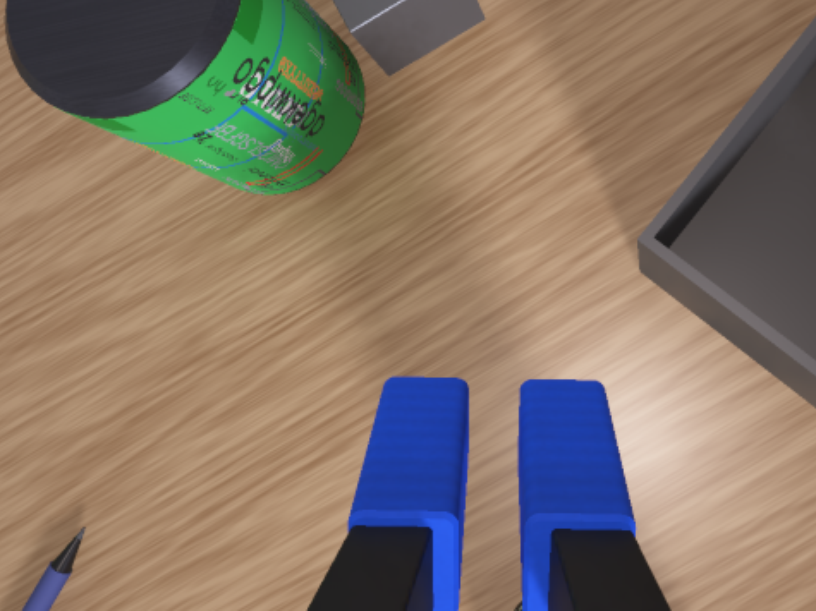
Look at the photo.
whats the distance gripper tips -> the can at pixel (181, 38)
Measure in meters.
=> 0.159
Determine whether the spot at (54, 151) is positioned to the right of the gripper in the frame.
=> no
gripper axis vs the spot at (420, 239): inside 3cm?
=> no
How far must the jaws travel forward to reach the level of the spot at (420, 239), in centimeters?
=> 19.9
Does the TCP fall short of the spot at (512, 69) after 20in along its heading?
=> no
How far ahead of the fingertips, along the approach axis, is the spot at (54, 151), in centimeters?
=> 24.4
